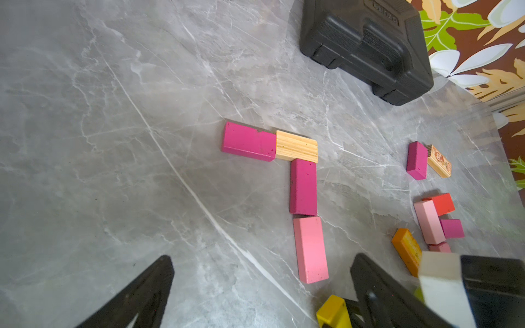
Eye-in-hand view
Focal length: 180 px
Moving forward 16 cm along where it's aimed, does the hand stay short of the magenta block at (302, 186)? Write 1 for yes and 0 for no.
0
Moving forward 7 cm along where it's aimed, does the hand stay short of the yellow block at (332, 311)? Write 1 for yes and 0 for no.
0
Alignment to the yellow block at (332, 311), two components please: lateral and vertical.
Right 7.0 cm, down 11.8 cm
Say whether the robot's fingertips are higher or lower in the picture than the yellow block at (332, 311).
Higher
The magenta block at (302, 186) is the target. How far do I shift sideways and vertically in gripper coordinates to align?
Right 4.8 cm, down 3.2 cm
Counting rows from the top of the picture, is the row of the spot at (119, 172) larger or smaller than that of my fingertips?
Smaller
